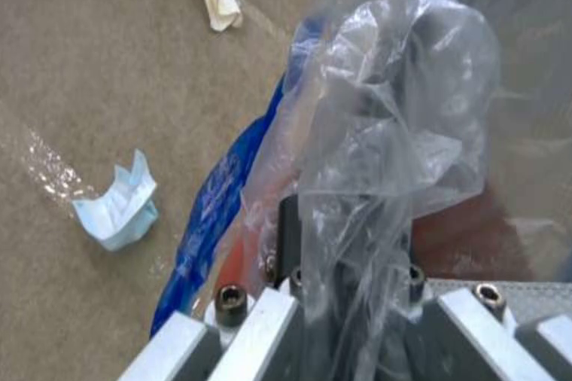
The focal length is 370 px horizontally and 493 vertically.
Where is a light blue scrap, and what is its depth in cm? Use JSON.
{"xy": [120, 206], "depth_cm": 48.8}
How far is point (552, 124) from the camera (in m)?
0.188
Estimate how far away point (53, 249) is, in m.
0.447
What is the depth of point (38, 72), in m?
0.571
